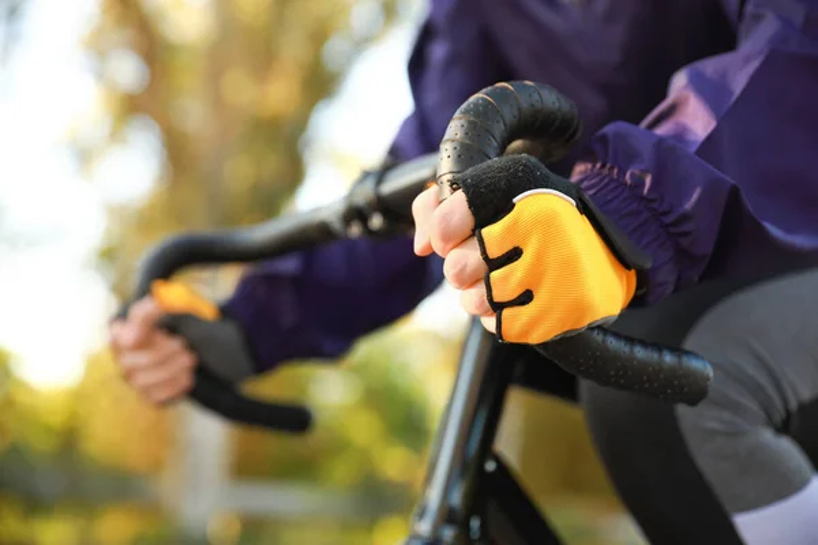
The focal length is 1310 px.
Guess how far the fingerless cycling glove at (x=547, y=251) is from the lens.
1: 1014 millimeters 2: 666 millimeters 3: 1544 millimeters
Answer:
2
